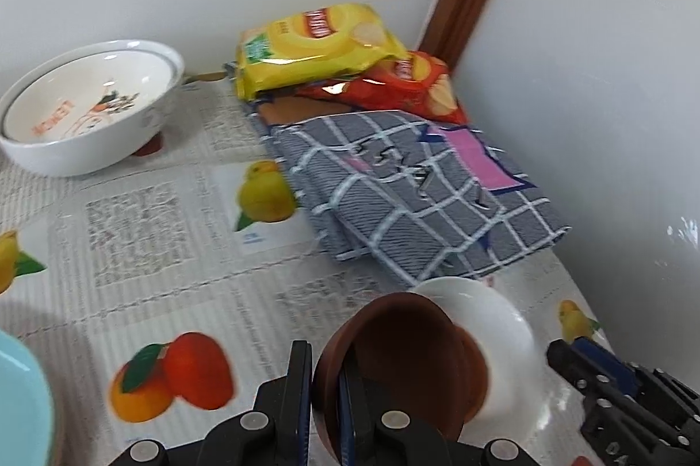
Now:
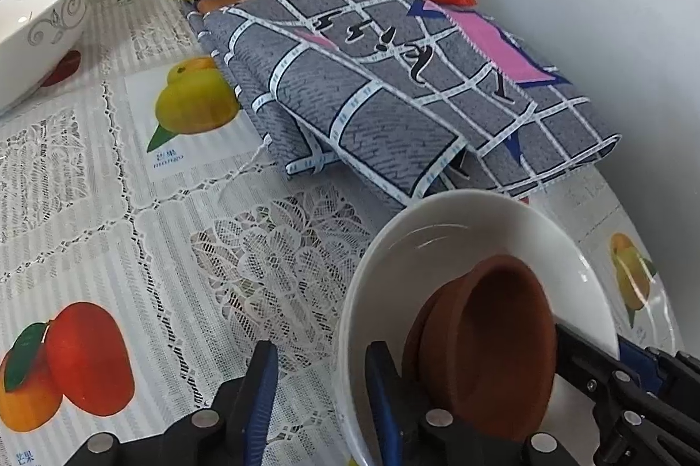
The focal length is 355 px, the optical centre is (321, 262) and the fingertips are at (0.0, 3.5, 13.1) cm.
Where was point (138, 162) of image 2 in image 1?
[230, 238]
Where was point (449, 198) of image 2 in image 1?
[437, 283]
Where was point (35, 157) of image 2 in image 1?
[141, 218]
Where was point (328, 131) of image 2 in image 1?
[370, 238]
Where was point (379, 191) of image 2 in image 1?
[396, 276]
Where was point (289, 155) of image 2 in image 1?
[340, 248]
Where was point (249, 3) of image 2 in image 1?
[309, 126]
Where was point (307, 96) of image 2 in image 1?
[358, 213]
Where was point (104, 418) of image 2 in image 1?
[210, 411]
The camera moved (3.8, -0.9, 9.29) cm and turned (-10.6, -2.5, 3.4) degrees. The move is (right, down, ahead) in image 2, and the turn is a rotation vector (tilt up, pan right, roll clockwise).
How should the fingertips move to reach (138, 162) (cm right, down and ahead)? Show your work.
In image 1: (230, 238)
Lens distortion: too large to triangulate
Depth by eye ≈ 16.7 cm
Right of the camera ≈ -9.8 cm
Down from the camera ≈ -5.4 cm
From the fingertips = (right, down, depth) - fingertips = (-9.8, -5.4, 16.7) - (0.0, 3.5, 13.1) = (-9.8, -8.9, 3.6) cm
Would the fingertips close on that exact spot? no
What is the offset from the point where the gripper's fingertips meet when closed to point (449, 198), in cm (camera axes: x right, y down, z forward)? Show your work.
In image 1: (437, 283)
Lens distortion: too large to triangulate
Depth by eye ≈ 11.6 cm
Right of the camera ≈ 4.4 cm
Down from the camera ≈ -2.2 cm
From the fingertips = (right, down, depth) - fingertips = (4.4, -2.2, 11.6) - (0.0, 3.5, 13.1) = (4.4, -5.7, -1.5) cm
Would the fingertips close on that exact spot? no
